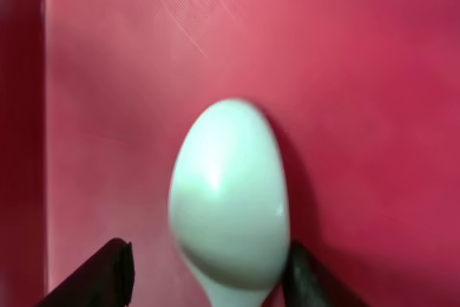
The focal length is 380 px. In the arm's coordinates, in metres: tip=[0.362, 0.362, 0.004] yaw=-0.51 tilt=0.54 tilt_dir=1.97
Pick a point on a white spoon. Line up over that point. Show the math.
White spoon: at (228, 189)
Going straight down, the gripper lands at: (204, 258)
Gap right in the picture ≈ 0.007 m
Gap up in the picture ≈ 0.020 m
Picture right, in the arm's axes = (cos(yaw), sin(yaw)) = (cos(-0.51), sin(-0.51)) = (0.873, -0.488)
Picture up, in the arm's axes = (-sin(yaw), cos(yaw)) = (0.488, 0.873)
Move = gap right × picture right + gap up × picture up = 0.007 × (0.873, -0.488) + 0.020 × (0.488, 0.873) = (0.016, 0.014) m
New position = tip + move = (0.362, 0.362) + (0.016, 0.014) = (0.378, 0.376) m
Length of the move = √(0.016² + 0.014²) = 0.021 m
Lined up before moving (within 0.02 m)? 0.021 ≥ 0.02, so no
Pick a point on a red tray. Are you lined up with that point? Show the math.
Red tray: at (159, 10)
Going straight down, the gripper lands at: (204, 258)
Gap right in the picture ≈ -0.020 m
Gap up in the picture ≈ 0.064 m
Picture right, in the arm's axes = (cos(yaw), sin(yaw)) = (cos(-0.51), sin(-0.51)) = (0.873, -0.488)
Picture up, in the arm's axes = (-sin(yaw), cos(yaw)) = (0.488, 0.873)
Move = gap right × picture right + gap up × picture up = -0.020 × (0.873, -0.488) + 0.064 × (0.488, 0.873) = (0.014, 0.066) m
New position = tip + move = (0.362, 0.362) + (0.014, 0.066) = (0.376, 0.428) m
Length of the move = √(0.014² + 0.066²) = 0.067 m
Lined up (within 0.02 m)? 0.067 ≥ 0.02, so no
